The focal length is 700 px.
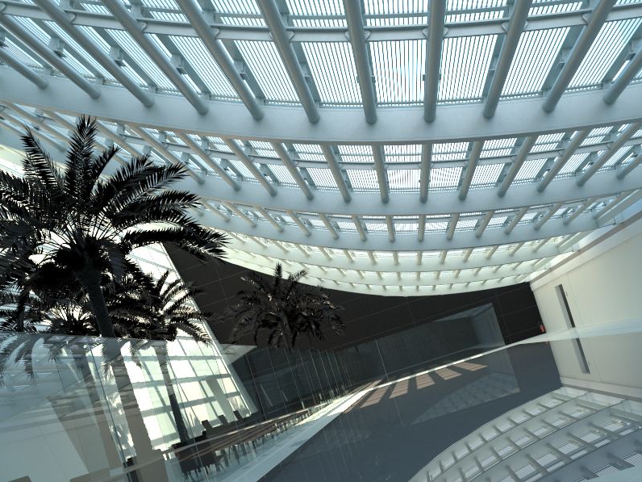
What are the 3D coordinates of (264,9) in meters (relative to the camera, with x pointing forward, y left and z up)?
(8.46, 0.62, 2.54)

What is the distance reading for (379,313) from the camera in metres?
42.3

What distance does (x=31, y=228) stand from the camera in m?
11.5

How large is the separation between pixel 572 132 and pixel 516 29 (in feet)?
20.4

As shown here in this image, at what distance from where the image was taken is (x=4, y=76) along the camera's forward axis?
1310 centimetres

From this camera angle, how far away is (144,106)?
12680mm

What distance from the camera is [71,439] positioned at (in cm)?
782

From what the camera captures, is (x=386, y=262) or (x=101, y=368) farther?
(x=386, y=262)

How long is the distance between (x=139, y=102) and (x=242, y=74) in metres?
2.60

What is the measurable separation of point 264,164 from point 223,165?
0.97 metres

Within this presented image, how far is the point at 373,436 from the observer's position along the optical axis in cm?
1211

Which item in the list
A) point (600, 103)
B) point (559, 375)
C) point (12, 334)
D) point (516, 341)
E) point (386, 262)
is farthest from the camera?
point (516, 341)

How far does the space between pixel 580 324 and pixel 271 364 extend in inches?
719

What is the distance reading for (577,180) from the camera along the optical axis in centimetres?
1754

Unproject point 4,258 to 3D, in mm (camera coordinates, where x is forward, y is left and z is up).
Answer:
(11806, 5167, -314)

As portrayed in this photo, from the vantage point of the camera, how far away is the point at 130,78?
11.7 meters

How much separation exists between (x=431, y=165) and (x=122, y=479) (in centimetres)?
923

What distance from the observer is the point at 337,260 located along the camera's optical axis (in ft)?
99.5

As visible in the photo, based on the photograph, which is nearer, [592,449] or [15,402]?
[592,449]

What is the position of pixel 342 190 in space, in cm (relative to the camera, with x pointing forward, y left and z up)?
(1703, -51, 115)

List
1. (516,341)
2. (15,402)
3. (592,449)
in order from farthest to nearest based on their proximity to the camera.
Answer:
(516,341) > (15,402) > (592,449)

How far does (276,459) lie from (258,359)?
5.45 m
